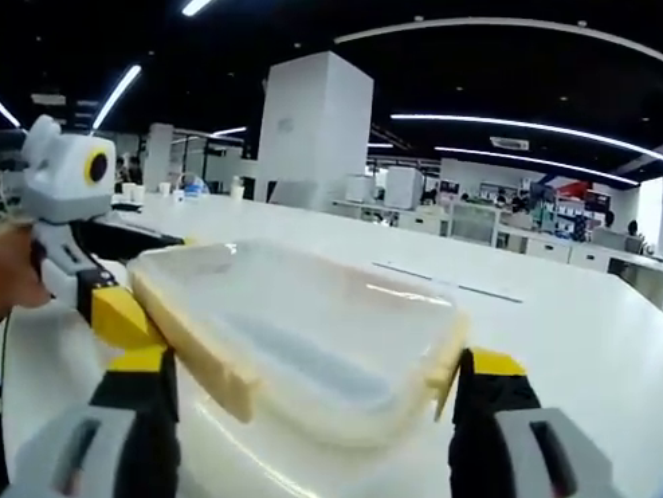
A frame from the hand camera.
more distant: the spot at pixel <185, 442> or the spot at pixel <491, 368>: the spot at pixel <185, 442>
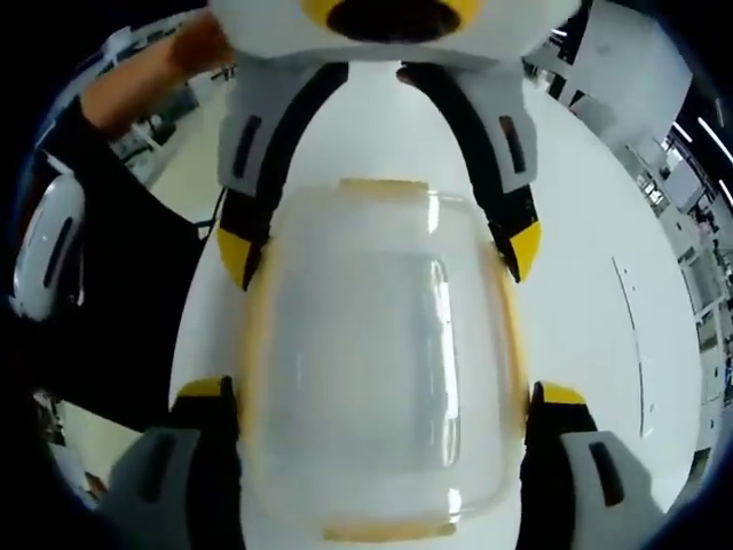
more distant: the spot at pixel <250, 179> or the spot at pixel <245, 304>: the spot at pixel <245, 304>
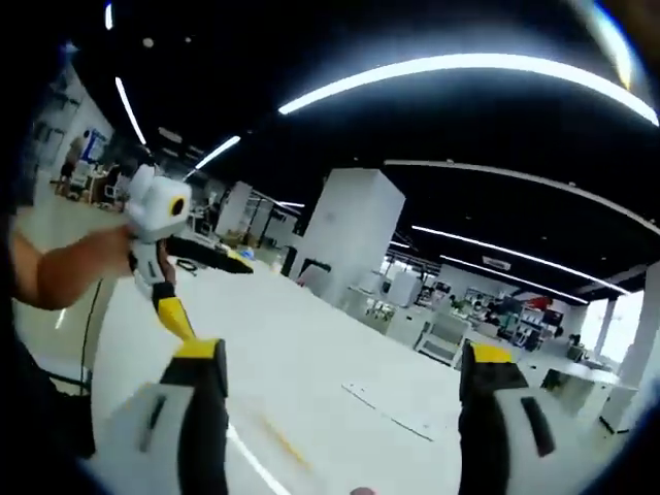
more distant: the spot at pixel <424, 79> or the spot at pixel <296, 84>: the spot at pixel <296, 84>
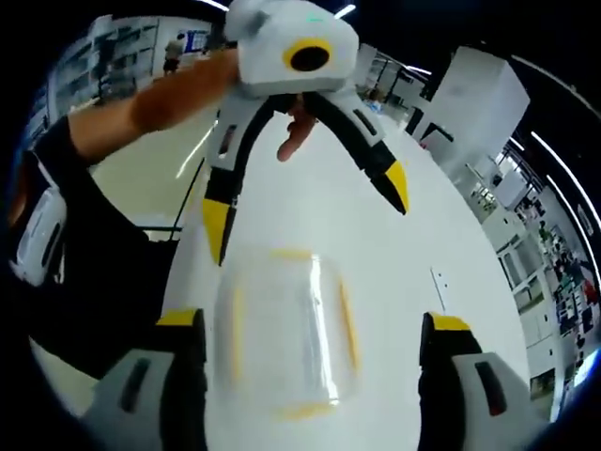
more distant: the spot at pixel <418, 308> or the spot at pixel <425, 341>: the spot at pixel <418, 308>
